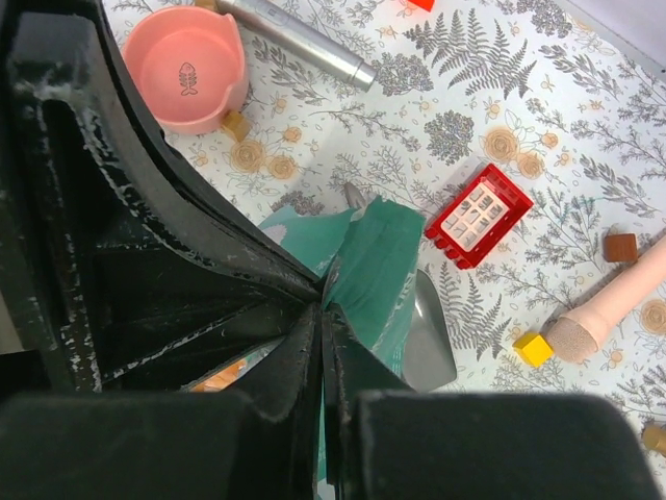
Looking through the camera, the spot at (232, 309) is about 5.1 inches away.
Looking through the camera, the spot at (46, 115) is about 2.5 inches away.
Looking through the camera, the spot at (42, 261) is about 3.0 inches away.
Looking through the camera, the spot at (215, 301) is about 5.0 inches away.
